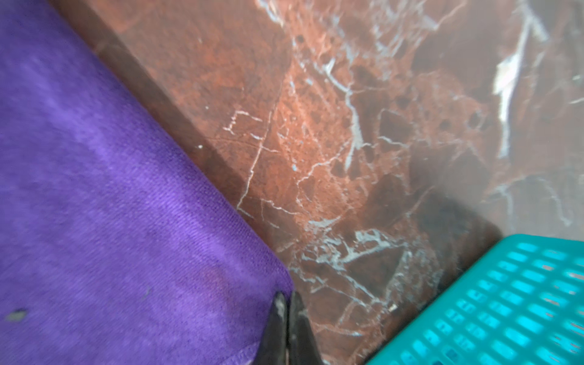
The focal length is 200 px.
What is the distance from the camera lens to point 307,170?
0.352ft

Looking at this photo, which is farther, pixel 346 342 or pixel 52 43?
pixel 346 342

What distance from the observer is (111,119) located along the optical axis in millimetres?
76

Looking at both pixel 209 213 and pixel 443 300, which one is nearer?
pixel 209 213

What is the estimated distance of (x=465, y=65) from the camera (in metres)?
0.123

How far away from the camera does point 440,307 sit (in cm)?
15.2

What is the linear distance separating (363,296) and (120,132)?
0.160 m

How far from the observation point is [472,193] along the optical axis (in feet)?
0.495

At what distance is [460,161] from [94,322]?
0.220 meters

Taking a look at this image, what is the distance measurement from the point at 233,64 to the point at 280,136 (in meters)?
0.034

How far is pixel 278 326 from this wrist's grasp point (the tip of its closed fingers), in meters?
0.023

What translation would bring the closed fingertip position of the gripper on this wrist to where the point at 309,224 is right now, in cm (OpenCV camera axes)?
(1.5, -2.9, 2.1)

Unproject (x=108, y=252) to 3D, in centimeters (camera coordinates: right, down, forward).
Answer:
(-7.2, 2.6, 8.5)

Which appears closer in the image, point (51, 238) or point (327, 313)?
point (51, 238)

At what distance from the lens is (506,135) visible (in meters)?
0.148

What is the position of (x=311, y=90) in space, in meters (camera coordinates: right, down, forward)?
(0.013, -0.042, 0.099)

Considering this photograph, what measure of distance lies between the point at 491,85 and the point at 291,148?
142mm

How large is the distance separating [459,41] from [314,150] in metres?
0.105

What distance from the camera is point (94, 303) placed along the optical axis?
0.286ft

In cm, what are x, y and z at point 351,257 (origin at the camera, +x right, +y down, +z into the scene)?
(4.2, 4.4, 13.0)

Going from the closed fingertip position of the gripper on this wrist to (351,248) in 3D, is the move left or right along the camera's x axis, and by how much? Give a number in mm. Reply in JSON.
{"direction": "right", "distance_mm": 42}

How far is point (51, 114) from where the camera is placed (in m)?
0.070

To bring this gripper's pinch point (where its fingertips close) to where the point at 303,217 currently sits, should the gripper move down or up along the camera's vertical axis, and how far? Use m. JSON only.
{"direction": "up", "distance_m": 0.033}

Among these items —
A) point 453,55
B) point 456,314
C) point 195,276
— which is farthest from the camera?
point 456,314

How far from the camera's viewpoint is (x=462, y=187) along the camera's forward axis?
146 mm

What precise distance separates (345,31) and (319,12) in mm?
15

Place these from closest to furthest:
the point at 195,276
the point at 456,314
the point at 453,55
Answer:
the point at 195,276, the point at 453,55, the point at 456,314
